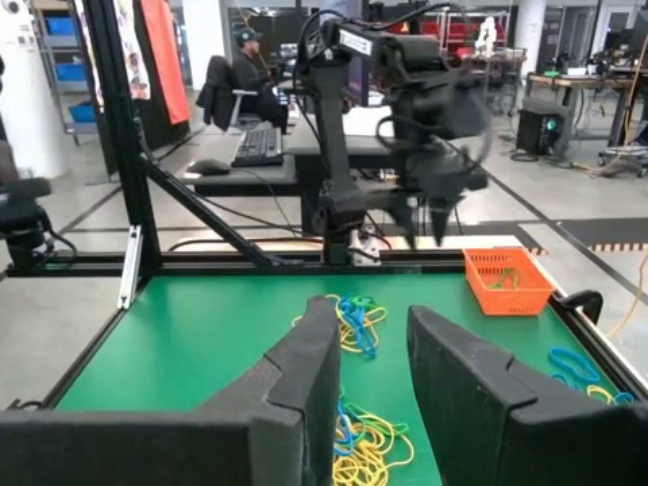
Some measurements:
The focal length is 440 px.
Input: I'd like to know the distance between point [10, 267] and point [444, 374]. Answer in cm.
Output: 100.6 centimeters
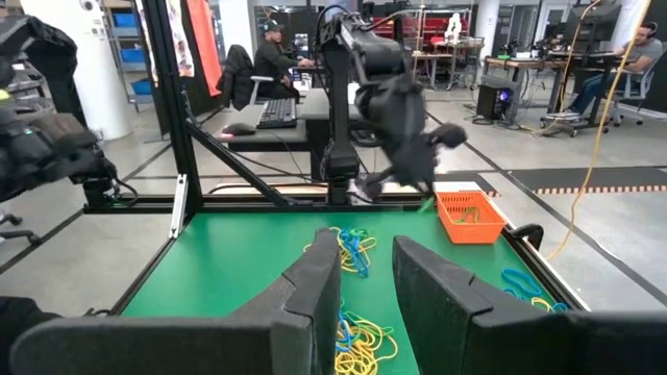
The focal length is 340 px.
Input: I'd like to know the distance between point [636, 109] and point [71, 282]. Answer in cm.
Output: 631.3 centimeters
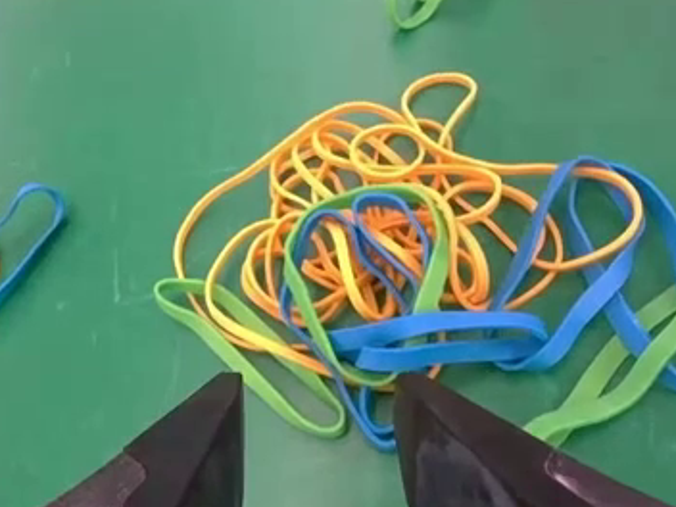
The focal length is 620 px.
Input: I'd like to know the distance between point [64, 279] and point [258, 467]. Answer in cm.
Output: 11.0 centimeters
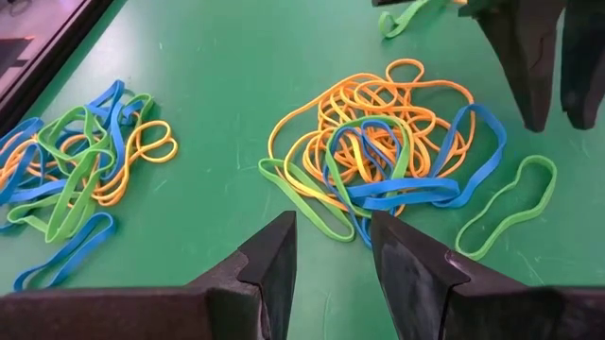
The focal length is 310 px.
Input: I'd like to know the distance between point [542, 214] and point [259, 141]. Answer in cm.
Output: 18.4 centimeters
